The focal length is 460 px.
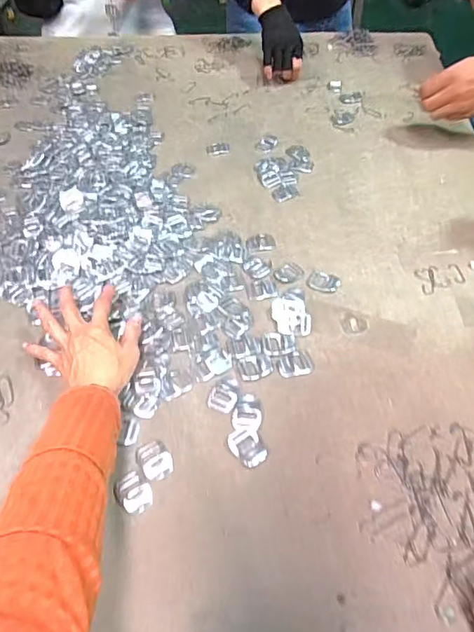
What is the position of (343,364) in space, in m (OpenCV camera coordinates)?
(0.121, 0.055, 0.528)

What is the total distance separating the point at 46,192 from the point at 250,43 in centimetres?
62.3

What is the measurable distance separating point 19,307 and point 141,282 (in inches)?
6.11

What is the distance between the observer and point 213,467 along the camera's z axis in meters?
0.456

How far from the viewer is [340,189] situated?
0.721 meters

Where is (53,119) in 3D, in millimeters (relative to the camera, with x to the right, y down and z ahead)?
(-345, -370, 874)

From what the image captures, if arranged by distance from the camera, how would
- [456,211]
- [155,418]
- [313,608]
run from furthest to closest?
[456,211] > [155,418] > [313,608]

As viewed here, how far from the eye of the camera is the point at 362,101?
88.6cm

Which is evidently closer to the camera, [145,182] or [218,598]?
[218,598]

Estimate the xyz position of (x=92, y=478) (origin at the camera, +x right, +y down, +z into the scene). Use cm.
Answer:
(-10.9, 12.3, 35.2)

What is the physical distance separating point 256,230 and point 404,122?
397 mm

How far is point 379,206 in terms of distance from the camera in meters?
0.697

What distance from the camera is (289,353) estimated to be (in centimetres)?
53.4

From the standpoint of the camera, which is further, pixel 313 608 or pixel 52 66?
pixel 52 66

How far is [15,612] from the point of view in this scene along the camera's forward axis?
0.818 ft

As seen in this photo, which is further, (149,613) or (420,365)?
(420,365)

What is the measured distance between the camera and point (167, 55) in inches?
40.67

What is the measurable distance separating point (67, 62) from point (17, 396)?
34.26 inches

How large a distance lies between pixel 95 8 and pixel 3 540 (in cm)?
126.2

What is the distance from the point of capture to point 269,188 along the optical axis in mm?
727

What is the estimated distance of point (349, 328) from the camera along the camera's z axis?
0.558 metres

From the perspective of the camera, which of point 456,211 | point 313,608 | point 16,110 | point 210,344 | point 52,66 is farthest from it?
point 52,66

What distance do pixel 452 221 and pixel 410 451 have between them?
366 mm
